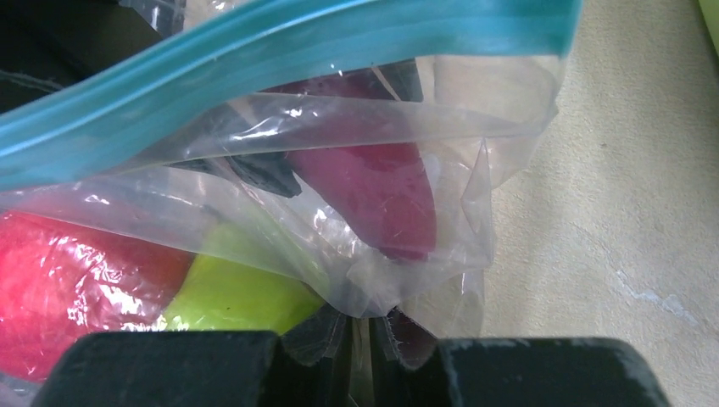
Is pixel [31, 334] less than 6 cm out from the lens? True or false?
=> False
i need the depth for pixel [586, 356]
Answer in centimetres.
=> It's about 3.3 cm away.
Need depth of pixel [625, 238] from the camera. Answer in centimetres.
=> Estimated at 13.7 cm.
